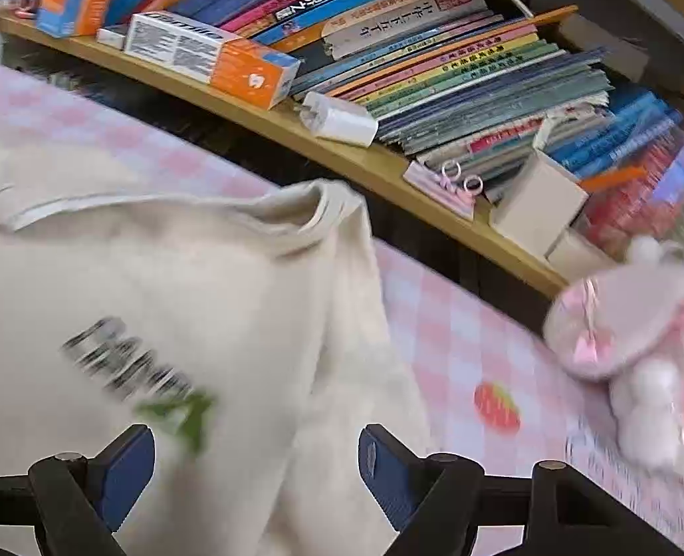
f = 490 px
Point to any printed lettering.

(x=137, y=371)

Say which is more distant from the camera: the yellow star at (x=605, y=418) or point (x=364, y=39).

can't see any yellow star

Tell which is farther away: point (x=104, y=278) or point (x=406, y=392).

point (x=406, y=392)

